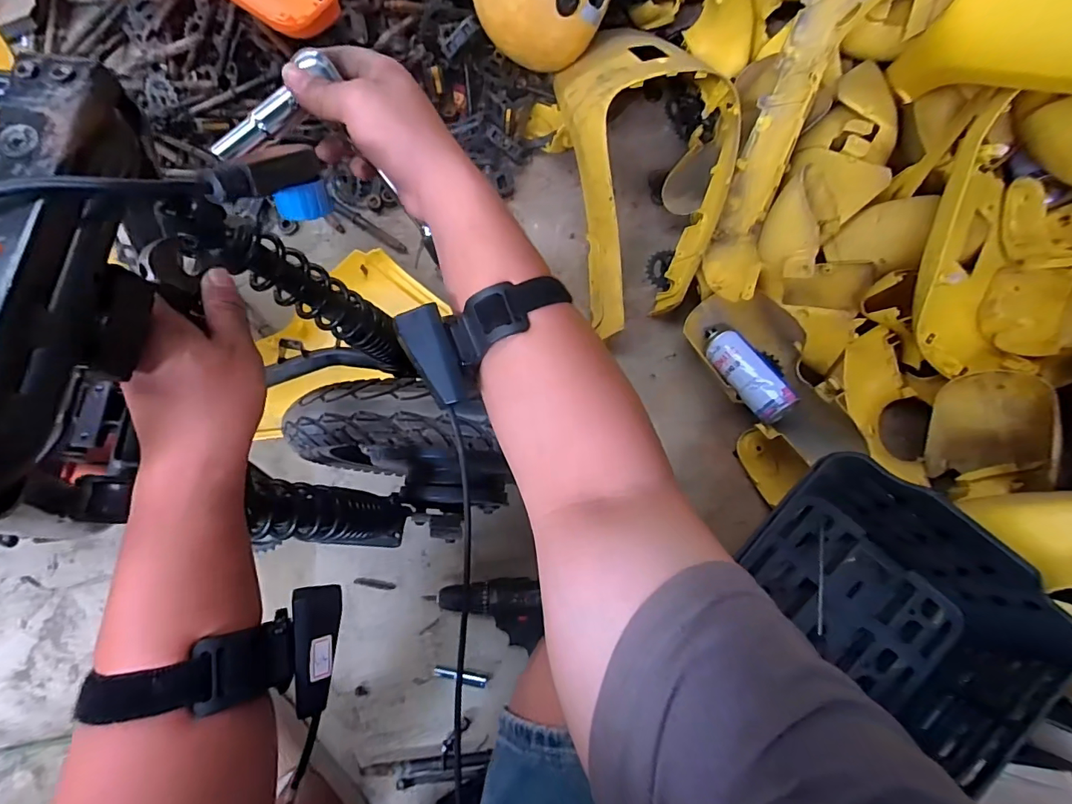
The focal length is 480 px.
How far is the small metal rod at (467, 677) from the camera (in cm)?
70.5
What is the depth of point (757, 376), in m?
0.74
